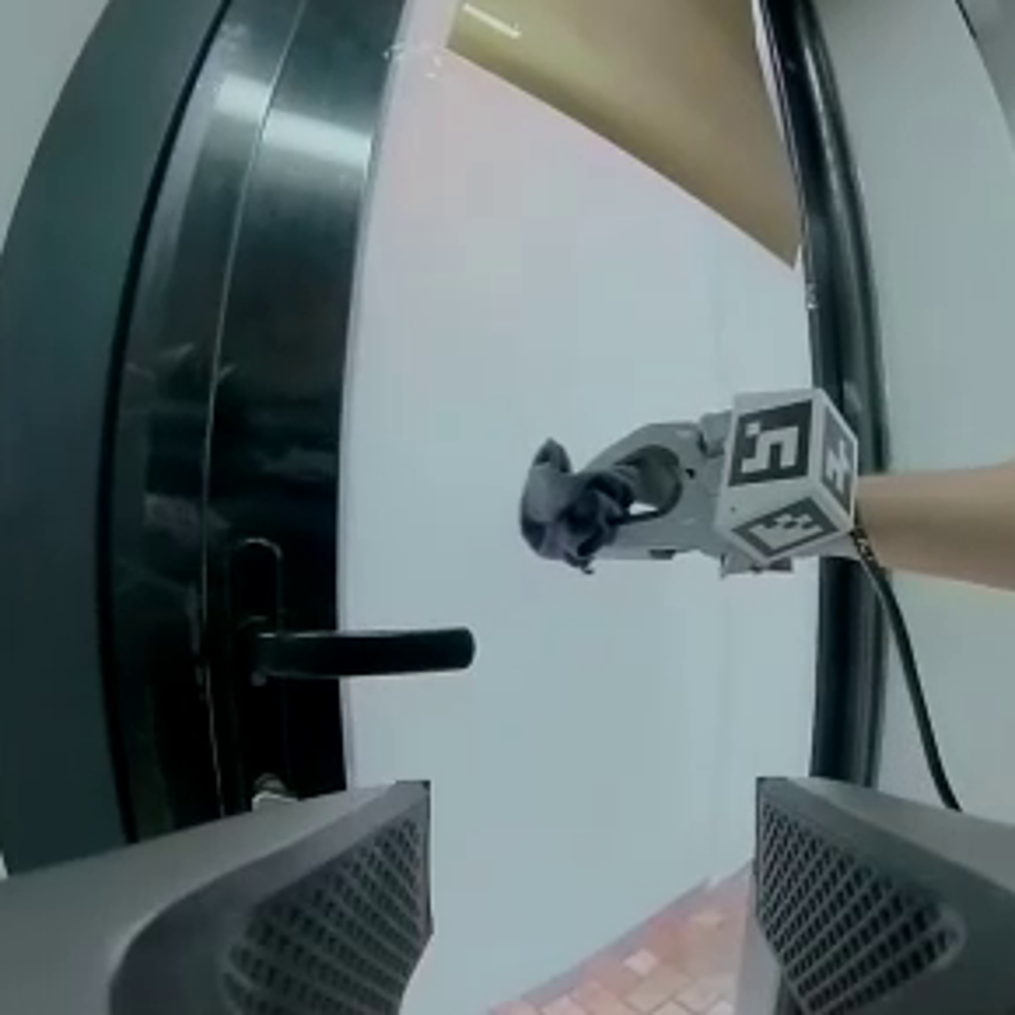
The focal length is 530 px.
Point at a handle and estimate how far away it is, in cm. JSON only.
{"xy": [365, 656], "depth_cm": 25.5}
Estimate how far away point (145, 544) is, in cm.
20.7
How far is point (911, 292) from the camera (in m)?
0.761
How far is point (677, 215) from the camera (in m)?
0.544
